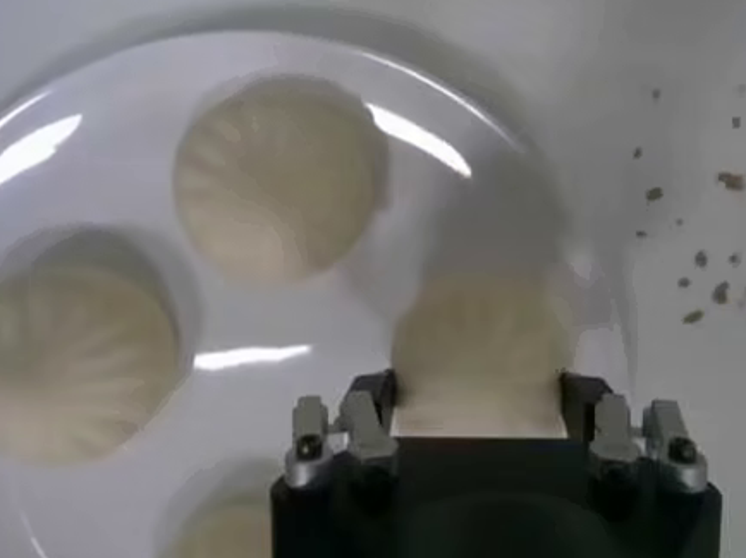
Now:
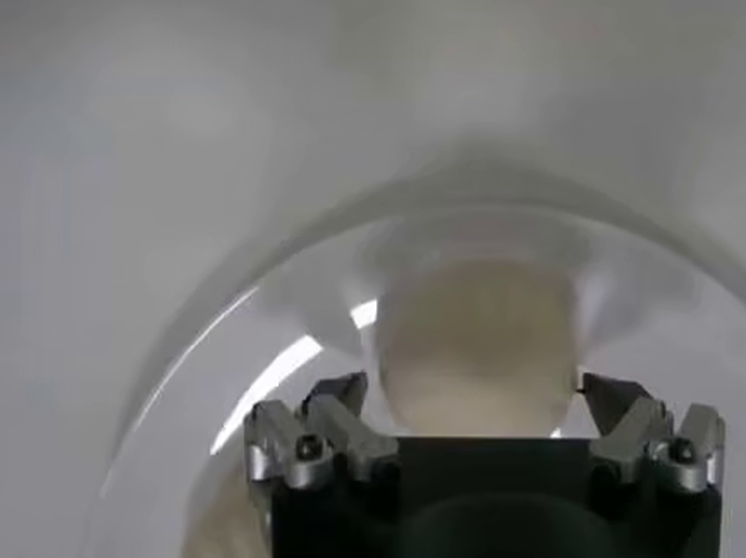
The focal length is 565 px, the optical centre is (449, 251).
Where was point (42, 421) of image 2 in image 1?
out of view
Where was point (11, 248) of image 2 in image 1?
out of view
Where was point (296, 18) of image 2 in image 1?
out of view
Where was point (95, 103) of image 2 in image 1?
out of view
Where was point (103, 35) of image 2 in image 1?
out of view
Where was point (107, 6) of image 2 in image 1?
out of view
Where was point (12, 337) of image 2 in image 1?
out of view
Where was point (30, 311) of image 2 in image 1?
out of view
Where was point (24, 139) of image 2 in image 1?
out of view
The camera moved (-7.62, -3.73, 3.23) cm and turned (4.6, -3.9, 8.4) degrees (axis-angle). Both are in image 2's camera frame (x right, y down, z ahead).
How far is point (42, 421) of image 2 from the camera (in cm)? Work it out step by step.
Same point in image 1: out of view, so can't triangulate
Estimated depth ≈ 24.5 cm
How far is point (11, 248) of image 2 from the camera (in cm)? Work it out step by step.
Same point in image 1: out of view, so can't triangulate
Estimated depth ≈ 25.0 cm
